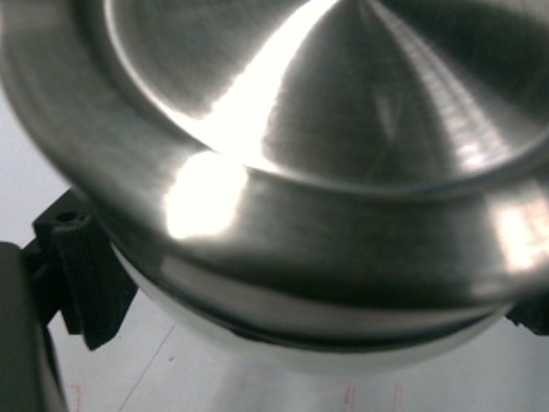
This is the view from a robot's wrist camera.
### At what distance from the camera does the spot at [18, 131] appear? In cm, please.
26.4 cm

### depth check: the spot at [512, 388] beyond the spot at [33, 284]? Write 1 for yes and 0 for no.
1

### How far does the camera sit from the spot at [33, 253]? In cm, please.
7.6 cm

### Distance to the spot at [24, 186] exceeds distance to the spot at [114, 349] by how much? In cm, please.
5.2 cm

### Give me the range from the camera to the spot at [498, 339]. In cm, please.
19.1 cm

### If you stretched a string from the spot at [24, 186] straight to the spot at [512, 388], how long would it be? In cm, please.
30.0 cm

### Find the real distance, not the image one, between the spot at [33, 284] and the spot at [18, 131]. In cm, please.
24.6 cm

